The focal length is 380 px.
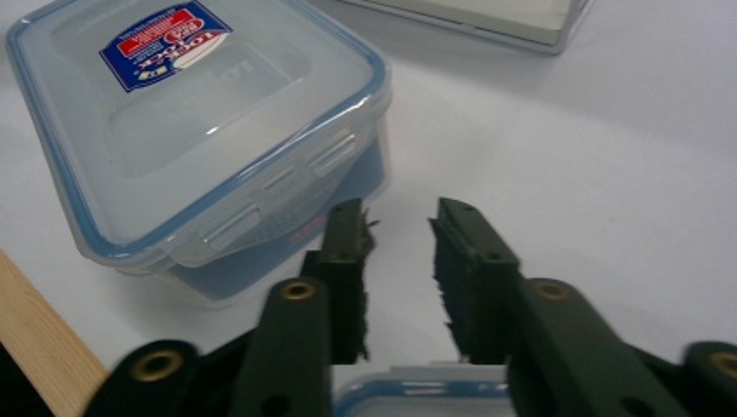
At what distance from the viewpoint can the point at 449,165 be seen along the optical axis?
0.645 feet

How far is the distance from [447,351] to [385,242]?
2.20 inches

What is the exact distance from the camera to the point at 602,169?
18.3 centimetres

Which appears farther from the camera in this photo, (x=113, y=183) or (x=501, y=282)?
(x=113, y=183)

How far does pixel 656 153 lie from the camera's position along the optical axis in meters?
0.18

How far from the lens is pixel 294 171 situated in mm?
136

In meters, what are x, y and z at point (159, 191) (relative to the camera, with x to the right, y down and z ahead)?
(-0.072, -0.006, 0.130)

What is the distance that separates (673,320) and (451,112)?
0.14m

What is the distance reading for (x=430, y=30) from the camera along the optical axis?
254 mm

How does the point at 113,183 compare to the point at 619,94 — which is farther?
the point at 619,94

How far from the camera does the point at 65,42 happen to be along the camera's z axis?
0.18m

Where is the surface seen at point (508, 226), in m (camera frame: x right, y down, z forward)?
(0.065, 0.009, 0.175)

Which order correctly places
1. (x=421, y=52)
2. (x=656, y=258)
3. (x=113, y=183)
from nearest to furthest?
(x=113, y=183), (x=656, y=258), (x=421, y=52)

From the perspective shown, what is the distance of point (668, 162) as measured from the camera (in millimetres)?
179

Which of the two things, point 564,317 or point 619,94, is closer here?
point 564,317

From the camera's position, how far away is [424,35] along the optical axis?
0.828 feet

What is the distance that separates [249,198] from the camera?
0.13 meters

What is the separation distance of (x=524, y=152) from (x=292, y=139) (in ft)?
0.41

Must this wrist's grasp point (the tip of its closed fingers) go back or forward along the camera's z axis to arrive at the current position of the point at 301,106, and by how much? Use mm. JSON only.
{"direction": "forward", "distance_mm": 28}

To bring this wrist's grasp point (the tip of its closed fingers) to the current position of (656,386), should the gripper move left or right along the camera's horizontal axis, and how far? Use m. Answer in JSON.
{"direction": "right", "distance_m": 0.029}

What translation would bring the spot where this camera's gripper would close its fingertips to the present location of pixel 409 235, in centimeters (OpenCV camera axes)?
(1.1, 0.6, 6.8)

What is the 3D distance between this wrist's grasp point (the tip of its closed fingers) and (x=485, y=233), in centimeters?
3.3

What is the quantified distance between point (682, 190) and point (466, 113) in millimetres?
107

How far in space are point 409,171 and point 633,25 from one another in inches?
6.69

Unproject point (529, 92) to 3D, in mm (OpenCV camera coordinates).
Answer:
(92, -65, 214)

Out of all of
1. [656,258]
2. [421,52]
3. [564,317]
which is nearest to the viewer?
[564,317]

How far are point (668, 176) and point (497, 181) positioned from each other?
0.08 meters
